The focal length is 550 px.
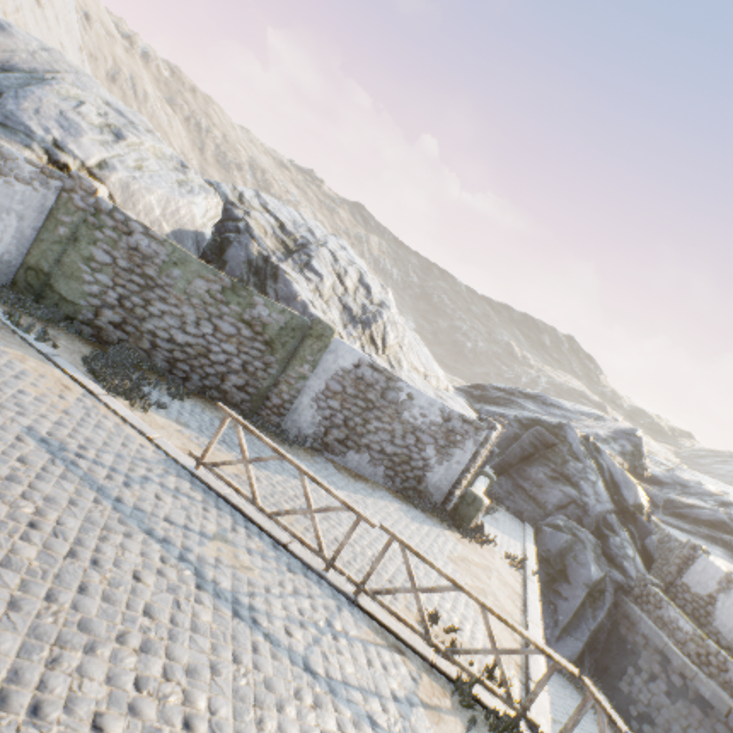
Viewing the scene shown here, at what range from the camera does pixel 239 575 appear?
7394 mm

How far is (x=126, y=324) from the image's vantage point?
13.1 meters

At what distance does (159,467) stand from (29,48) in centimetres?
1535

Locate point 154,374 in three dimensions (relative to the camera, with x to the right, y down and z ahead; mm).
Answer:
(-5158, 211, 13291)

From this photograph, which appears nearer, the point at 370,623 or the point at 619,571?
the point at 370,623

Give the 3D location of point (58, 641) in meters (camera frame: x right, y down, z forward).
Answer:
(-2.74, 2.46, 4.82)

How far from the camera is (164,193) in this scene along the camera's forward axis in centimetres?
1536

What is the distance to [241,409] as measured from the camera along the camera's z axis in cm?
1425

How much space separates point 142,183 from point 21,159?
332cm

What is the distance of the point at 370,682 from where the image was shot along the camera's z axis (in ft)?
22.4

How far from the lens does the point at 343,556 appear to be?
32.1 feet

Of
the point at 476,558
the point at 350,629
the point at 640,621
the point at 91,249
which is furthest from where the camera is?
the point at 640,621

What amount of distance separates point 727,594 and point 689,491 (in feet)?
48.5

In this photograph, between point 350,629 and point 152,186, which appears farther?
point 152,186

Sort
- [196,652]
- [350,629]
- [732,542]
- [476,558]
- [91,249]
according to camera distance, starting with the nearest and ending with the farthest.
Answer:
[196,652], [350,629], [91,249], [476,558], [732,542]

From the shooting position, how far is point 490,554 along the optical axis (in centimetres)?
1545

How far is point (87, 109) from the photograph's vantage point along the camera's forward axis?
15151mm

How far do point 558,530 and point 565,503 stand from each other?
4.58 ft

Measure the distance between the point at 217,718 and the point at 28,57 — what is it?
19096 mm

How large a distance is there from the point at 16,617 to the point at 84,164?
38.8 ft

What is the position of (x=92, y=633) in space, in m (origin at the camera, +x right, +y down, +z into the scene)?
(-2.59, 2.53, 5.11)

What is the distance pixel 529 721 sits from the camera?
25.3 ft

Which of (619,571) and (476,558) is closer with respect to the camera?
(476,558)
